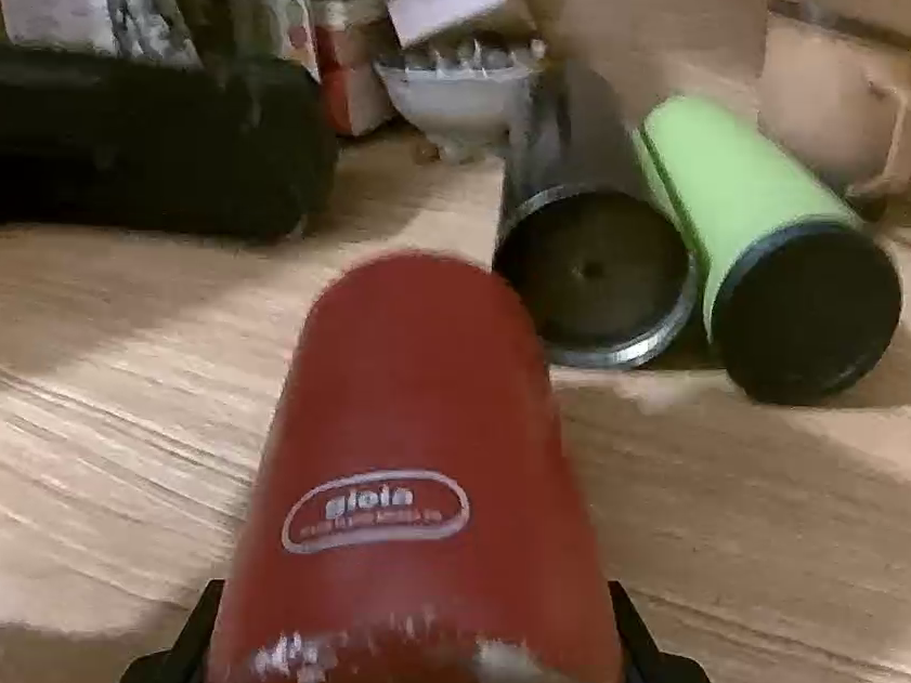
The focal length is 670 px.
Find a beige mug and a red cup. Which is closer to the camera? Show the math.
Beige mug: at (841, 105), depth ~ 26.0 cm
Red cup: at (413, 642), depth ~ 7.2 cm
Depths: 7.2 < 26.0
Answer: red cup
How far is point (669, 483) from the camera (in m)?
0.174
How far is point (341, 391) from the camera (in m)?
0.111
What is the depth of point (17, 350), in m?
0.249
